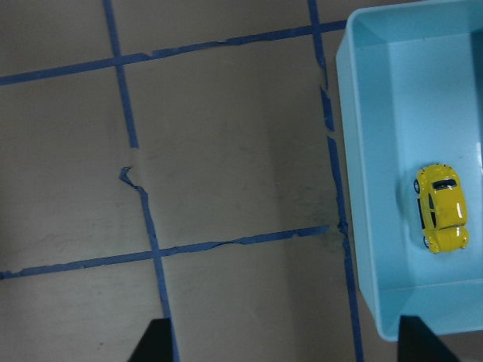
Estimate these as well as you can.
Given the gripper's current pointing direction, how far ahead of the fingertips is the car, in inches? Reply in plain English.
10.4 inches from the fingertips.

Looking at the image, does the car sit to the right of the end effector? (Y/N)
Y.

In the wrist camera, up or down from the end effector centerline, how far is the car, in inches? Reply in plain English.
Shift 1.6 inches up to line up.

